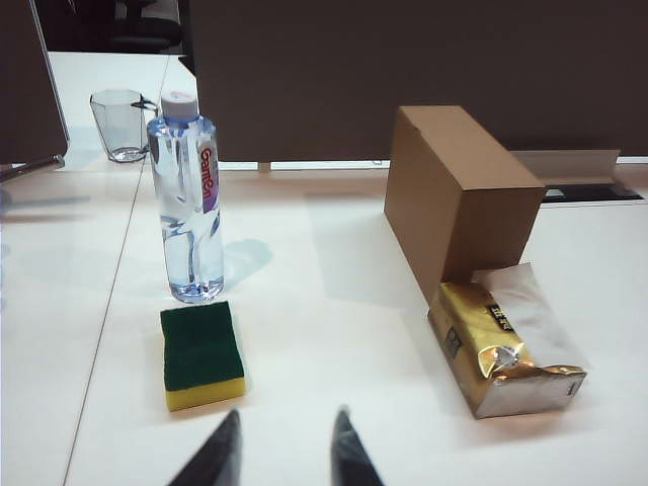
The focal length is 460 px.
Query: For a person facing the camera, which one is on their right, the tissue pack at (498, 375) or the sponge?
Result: The sponge
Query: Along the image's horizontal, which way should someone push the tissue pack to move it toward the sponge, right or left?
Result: Left
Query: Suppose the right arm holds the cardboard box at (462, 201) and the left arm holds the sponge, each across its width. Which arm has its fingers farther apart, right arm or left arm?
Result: Right arm
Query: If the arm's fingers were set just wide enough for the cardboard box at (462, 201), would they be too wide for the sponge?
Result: Yes
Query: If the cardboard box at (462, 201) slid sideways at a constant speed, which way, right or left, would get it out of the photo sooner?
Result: Right
